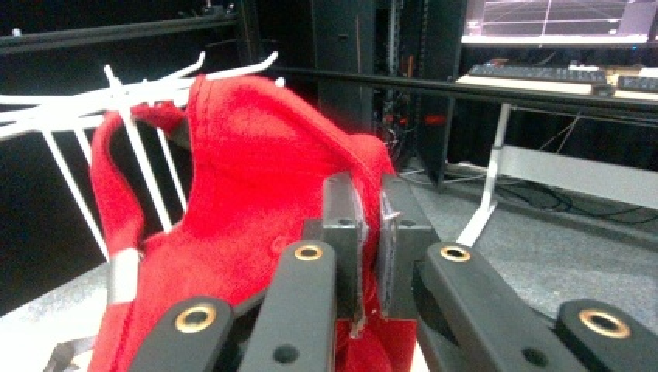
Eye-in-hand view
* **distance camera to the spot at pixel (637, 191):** 1.33 m
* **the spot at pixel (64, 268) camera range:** 1.10 m
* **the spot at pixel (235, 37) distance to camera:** 1.39 m
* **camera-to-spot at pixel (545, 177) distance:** 1.52 m
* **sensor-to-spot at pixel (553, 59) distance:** 1.28 m
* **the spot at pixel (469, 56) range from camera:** 1.46 m
